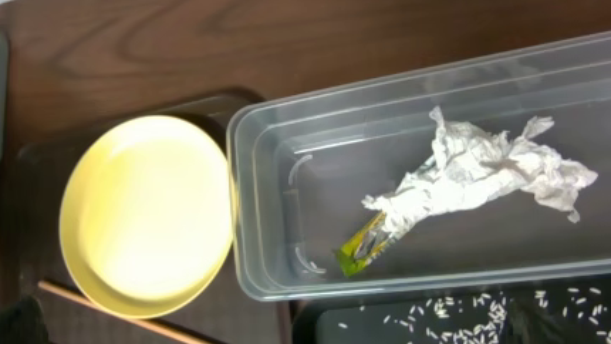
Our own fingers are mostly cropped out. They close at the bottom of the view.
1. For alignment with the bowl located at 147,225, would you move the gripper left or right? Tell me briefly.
Left for the bowl located at 147,225.
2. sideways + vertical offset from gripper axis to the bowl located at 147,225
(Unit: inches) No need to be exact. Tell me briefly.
Shift 5 inches left and 6 inches down.
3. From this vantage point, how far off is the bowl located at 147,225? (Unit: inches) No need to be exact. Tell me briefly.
It's 17 inches away.
